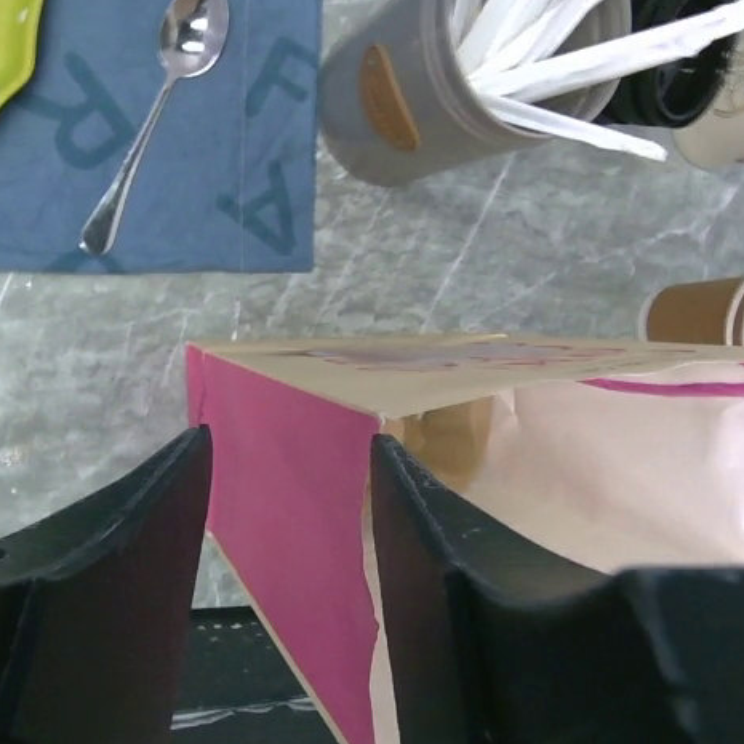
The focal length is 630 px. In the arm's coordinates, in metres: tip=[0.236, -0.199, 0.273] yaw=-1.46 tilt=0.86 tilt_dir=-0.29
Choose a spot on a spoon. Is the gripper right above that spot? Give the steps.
Spoon: pixel (194, 29)
Going straight down, the gripper lands at: (131, 353)
Offset right in the picture: about 0.035 m
Offset up in the picture: about 0.191 m
Picture right, in the arm's axes = (cos(yaw), sin(yaw)) = (cos(-1.46), sin(-1.46)) = (0.111, -0.994)
Picture up, in the arm's axes = (-sin(yaw), cos(yaw)) = (0.994, 0.111)
Move = offset right * picture right + offset up * picture up = 0.035 * (0.111, -0.994) + 0.191 * (0.994, 0.111) = (0.194, -0.014) m
Target = tip + move = (0.236, -0.199) + (0.194, -0.014) = (0.430, -0.213) m
Length of the move = sqrt(0.194^2 + (-0.014)^2) = 0.195 m
Lined up (within 0.02 m)? 0.195 >= 0.02, so no
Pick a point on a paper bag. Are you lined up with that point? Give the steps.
Paper bag: pixel (621, 453)
Going straight down, the gripper lands at: (131, 353)
Offset right in the picture: about 0.233 m
Offset up in the picture: about -0.046 m
Picture right, in the arm's axes = (cos(yaw), sin(yaw)) = (cos(-1.46), sin(-1.46)) = (0.111, -0.994)
Picture up, in the arm's axes = (-sin(yaw), cos(yaw)) = (0.994, 0.111)
Move = offset right * picture right + offset up * picture up = 0.233 * (0.111, -0.994) + (-0.046) * (0.994, 0.111) = (-0.020, -0.237) m
Target = tip + move = (0.236, -0.199) + (-0.020, -0.237) = (0.216, -0.436) m
Length of the move = sqrt((-0.020)^2 + (-0.237)^2) = 0.238 m
Lined up (within 0.02 m)? 0.238 >= 0.02, so no
